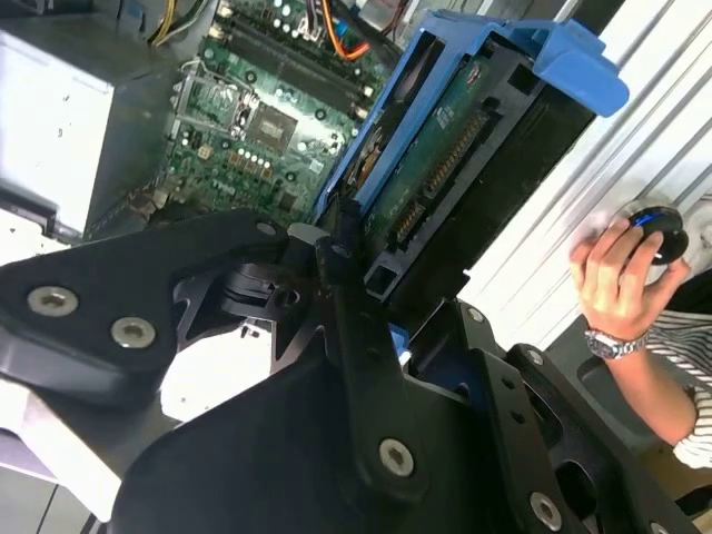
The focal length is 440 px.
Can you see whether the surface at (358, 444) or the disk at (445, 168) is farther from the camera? The disk at (445, 168)
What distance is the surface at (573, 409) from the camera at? Approximately 105 millimetres
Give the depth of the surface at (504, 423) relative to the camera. Approximately 84 millimetres
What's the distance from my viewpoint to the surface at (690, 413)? Approximately 646 millimetres
